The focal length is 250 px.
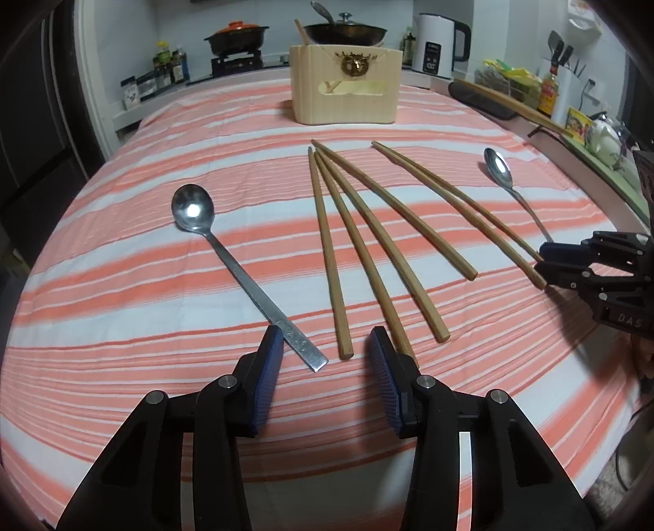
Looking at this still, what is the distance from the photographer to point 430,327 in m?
0.13

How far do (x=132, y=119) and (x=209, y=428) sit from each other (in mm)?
871

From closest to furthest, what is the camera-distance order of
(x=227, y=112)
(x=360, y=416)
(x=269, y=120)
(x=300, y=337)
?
(x=360, y=416), (x=300, y=337), (x=269, y=120), (x=227, y=112)

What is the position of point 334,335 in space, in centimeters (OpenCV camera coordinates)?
(0.5, 3.3, 12.7)

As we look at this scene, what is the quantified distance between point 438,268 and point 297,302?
0.303 feet

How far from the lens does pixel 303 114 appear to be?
1.037 feet

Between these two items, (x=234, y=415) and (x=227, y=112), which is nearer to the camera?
(x=234, y=415)

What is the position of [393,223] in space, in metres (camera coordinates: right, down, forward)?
(0.051, -0.035, 0.180)

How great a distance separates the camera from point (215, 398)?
64 millimetres

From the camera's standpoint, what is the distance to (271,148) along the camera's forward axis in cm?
26.6

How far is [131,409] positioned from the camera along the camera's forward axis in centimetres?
9.1

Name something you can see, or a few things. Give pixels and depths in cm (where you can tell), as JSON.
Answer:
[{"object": "long flat-handled steel spoon", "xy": [226, 256], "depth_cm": 16.0}, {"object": "wooden utensil holder", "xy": [346, 85], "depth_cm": 28.2}, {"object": "black pot", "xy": [237, 36]}, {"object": "striped tablecloth", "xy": [122, 286], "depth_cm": 14.4}, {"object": "white kettle", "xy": [440, 44]}, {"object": "wok", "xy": [346, 32]}]

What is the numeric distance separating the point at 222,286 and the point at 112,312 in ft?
0.30

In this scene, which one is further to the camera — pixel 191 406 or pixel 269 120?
pixel 269 120

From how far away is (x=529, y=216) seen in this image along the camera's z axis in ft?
0.65

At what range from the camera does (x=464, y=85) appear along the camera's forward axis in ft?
1.52

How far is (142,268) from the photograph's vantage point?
0.15m

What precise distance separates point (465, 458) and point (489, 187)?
261mm
